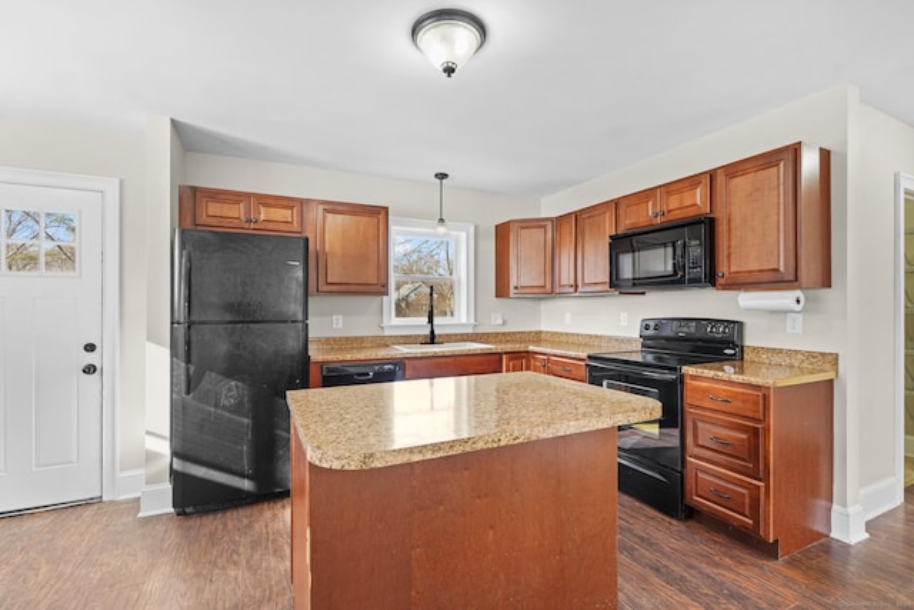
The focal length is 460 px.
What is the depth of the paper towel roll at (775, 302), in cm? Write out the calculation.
Endpoints: (737, 301), (804, 301)
Actual size ≈ 38.0 cm
Size in the image = 804 − 737 = 67 px
Depth = focal length × actual size / size in the image = 460 × 38.0 / 67 = 260.9 cm
